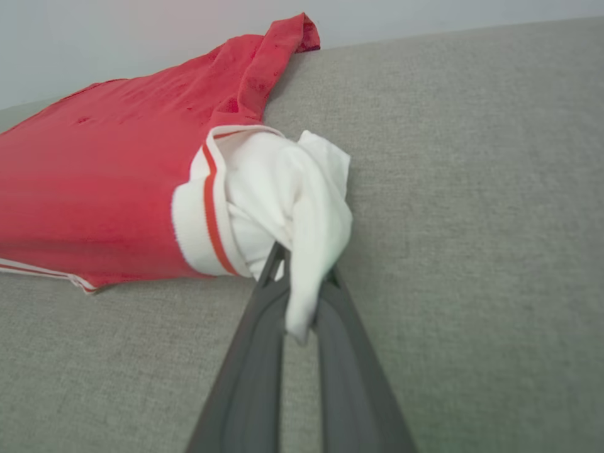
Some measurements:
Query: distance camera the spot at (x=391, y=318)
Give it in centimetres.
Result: 12.8 cm
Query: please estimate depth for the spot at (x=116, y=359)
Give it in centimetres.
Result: 13.9 cm
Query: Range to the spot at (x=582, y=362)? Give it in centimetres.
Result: 10.9 cm
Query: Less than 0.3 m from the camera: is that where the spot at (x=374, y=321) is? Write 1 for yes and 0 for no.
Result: 1
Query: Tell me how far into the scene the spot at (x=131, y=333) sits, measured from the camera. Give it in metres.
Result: 0.145 m
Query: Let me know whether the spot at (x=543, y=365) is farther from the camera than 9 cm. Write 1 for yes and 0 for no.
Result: 1
